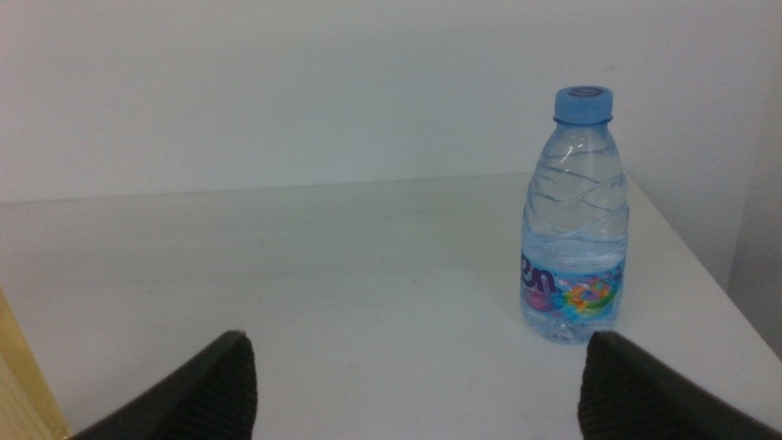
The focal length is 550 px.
**Zoomed in at the bottom of this image and scrolling up, which of the blue cap near (584, 102) or the bottle near (577, 212) comes into view first?
a. the blue cap b. the bottle**
b

**Suppose the image is mirrored top-to-bottom; is the blue cap near (584, 102) then positioned lower in it than the bottle near (577, 212)?
a. yes b. no**
a

